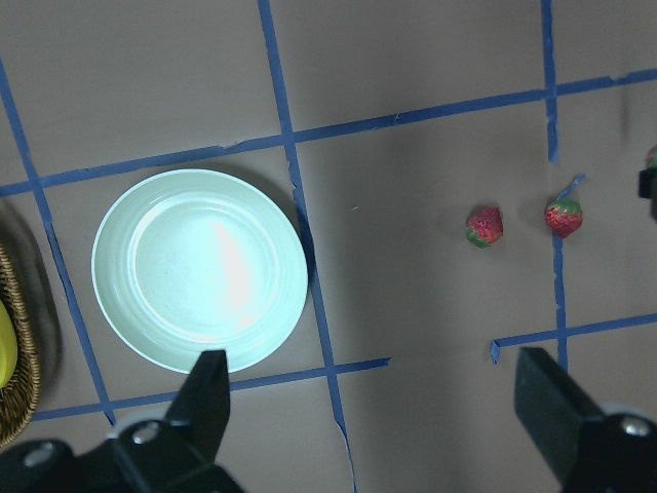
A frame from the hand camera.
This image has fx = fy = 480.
How far sideways must you move the gripper to be aligned with the red strawberry at (565, 218)? Answer: Right by 18.6 centimeters
For alignment with the plate at (199, 269), would you move the gripper left or right? Answer: Left
From the gripper's perspective, how far above or below its aim is the red strawberry at (565, 218)? Answer: Up by 0.5 centimeters
